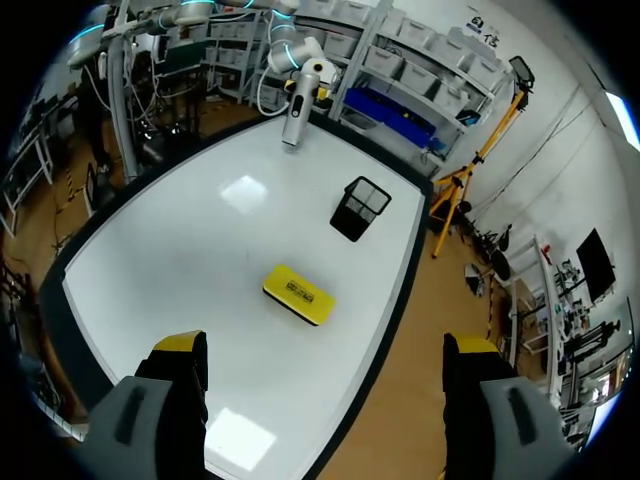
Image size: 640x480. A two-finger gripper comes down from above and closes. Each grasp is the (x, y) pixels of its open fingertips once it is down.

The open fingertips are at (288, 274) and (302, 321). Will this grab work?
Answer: No

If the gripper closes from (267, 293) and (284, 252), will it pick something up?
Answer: No

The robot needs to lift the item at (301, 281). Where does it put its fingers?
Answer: [[279, 316], [310, 279]]

